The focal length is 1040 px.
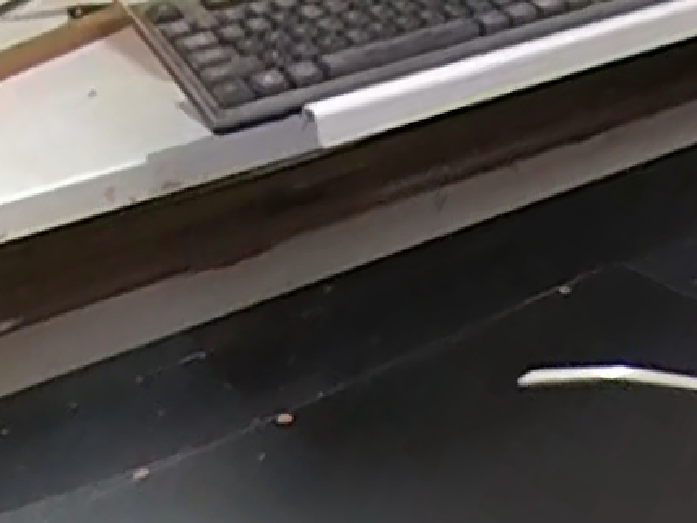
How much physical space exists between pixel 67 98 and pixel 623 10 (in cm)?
46.9

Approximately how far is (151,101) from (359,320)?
275mm

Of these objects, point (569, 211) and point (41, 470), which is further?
point (569, 211)

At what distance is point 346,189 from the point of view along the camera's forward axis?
1.213 m

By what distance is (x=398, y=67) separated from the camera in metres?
0.684

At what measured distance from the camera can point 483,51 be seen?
713mm

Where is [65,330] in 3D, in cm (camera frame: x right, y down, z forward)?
(-30.3, 7.5, 112.2)

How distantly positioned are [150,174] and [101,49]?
199 mm

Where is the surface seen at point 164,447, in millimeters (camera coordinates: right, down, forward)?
(-123, 125, 695)

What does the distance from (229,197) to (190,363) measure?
40.9cm

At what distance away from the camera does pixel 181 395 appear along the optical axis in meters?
0.754

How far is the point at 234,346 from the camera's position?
0.802 meters

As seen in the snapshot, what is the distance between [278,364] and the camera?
766 mm

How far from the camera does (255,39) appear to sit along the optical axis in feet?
2.227

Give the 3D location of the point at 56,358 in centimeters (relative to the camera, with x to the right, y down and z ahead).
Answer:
(-31.1, 10.3, 111.1)

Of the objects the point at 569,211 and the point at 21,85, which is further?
the point at 569,211

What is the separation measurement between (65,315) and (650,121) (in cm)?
99.0

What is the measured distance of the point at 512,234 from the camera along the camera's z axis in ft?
3.741

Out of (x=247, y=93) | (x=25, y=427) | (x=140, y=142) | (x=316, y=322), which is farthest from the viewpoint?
(x=140, y=142)

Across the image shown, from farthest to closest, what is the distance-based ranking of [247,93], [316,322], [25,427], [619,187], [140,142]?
[619,187] > [140,142] > [316,322] > [25,427] > [247,93]

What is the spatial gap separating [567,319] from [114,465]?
13.52 inches

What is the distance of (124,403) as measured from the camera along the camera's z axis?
2.460 feet
